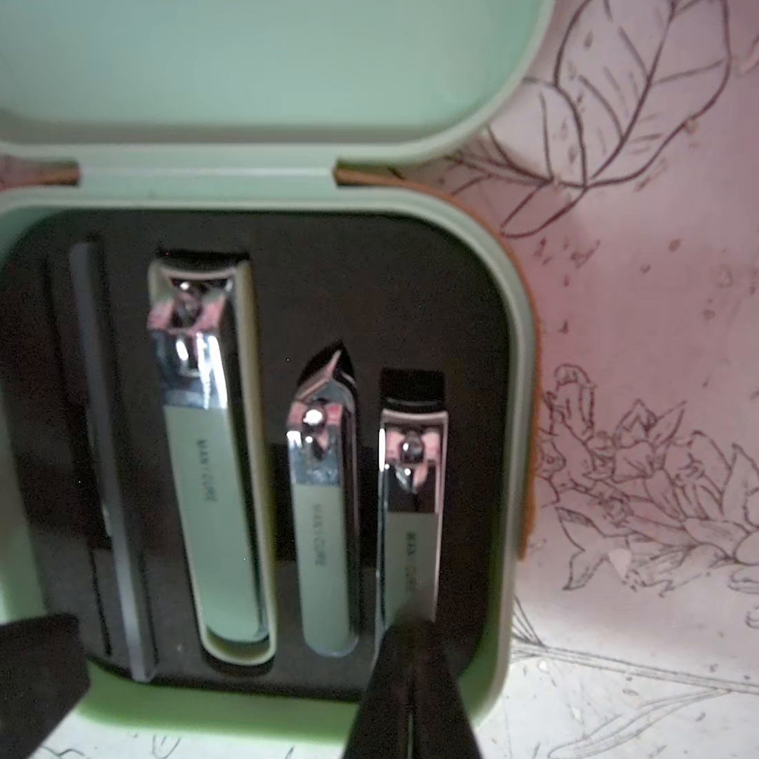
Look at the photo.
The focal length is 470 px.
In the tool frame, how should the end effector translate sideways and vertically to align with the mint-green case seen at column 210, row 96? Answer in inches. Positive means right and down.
[-1.4, -3.7]

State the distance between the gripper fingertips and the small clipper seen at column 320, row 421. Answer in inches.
1.9

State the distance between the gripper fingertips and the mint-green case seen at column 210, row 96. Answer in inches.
4.1

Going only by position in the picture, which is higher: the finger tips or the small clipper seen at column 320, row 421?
the small clipper seen at column 320, row 421

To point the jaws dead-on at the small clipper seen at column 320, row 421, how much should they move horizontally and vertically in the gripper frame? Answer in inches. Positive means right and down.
[-0.7, -1.7]

